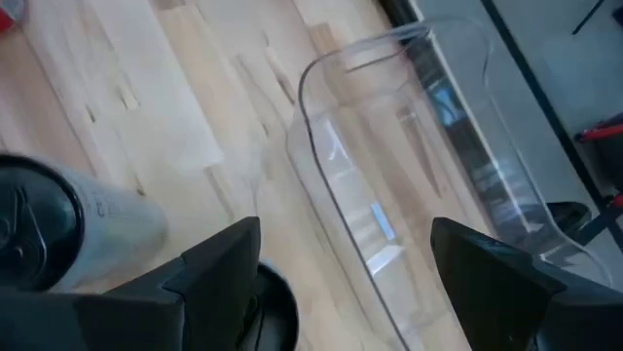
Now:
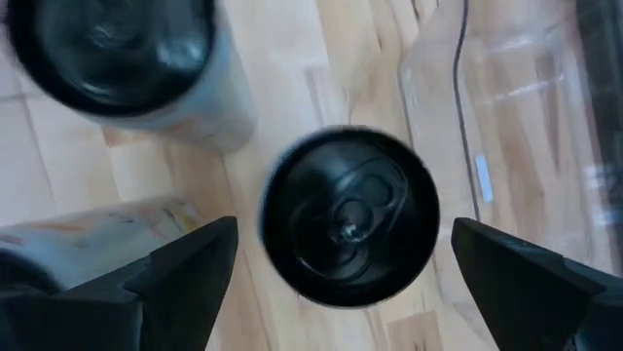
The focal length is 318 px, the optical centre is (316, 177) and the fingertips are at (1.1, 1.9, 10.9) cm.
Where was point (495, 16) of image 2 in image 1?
[355, 88]
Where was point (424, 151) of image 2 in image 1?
[327, 210]
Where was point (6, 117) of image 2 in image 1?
out of view
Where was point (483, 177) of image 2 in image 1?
[382, 220]
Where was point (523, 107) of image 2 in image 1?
[397, 153]
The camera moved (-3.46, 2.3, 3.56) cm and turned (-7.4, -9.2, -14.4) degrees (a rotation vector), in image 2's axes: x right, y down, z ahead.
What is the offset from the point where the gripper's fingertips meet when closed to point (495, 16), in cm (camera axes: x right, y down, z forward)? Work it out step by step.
Same point in image 1: (355, 88)
Lens distortion: small
Corrected for the turn = (355, 88) rotated by (7.4, 9.2, 14.4) degrees = (439, 58)
Parallax in x = 439 - 495 = -56 px
Pixels from centre = 439 - 316 = 123 px
Depth = (focal length · move right - pixels from centre · move ahead) / parallax = (318 · (-3.46) - 123 · 3.56) / (-56) = (-1100.28 - 437.88) / (-56) = -1538.16 / (-56) = 27.5 cm
Right of the camera ≈ 15.7 cm
Down from the camera ≈ -14.1 cm
Offset = (right, down, depth) - fingertips = (15.7, -14.1, 27.5) - (1.1, 1.9, 10.9) = (14.6, -16.0, 16.6) cm
Between the fingers? no
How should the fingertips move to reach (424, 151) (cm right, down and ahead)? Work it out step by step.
Same point in image 1: (327, 210)
Lens distortion: small
Corrected for the turn = (327, 210) rotated by (7.4, 9.2, 14.4) degrees = (375, 178)
Parallax in x = 375 - 424 = -49 px
Pixels from centre = 375 - 316 = 59 px
Depth = (focal length · move right - pixels from centre · move ahead) / parallax = (318 · (-3.46) - 59 · 3.56) / (-49) = (-1100.28 - 210.04) / (-49) = -1310.32 / (-49) = 26.7 cm
Right of the camera = (x - centre x) · depth / focal length = (424 - 316) · 26.7 / 318 = 9.1 cm
Down from the camera = (y - centre y) · depth / focal length = (151 - 177) · 26.7 / 318 = -2.2 cm
Offset = (right, down, depth) - fingertips = (9.1, -2.2, 26.7) - (1.1, 1.9, 10.9) = (8.0, -4.1, 15.8) cm
Between the fingers? no
